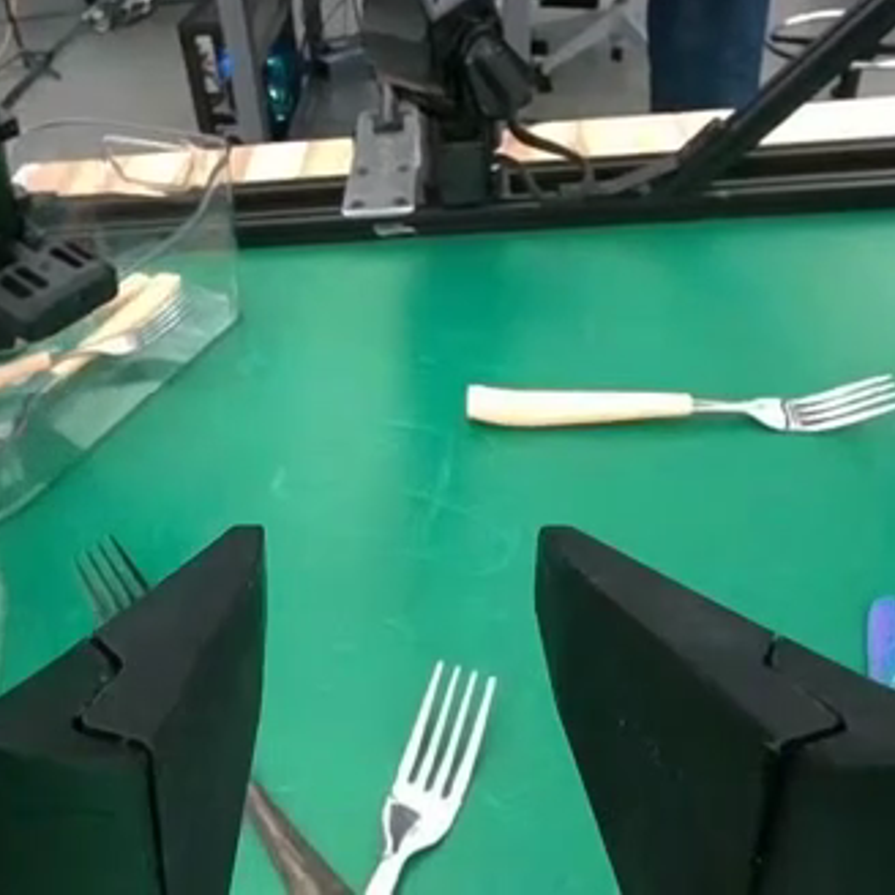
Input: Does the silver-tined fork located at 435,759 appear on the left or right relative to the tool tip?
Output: Right
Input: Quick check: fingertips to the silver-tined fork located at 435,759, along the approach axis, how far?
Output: 15.3 cm
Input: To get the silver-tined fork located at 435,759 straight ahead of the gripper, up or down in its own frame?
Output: Down
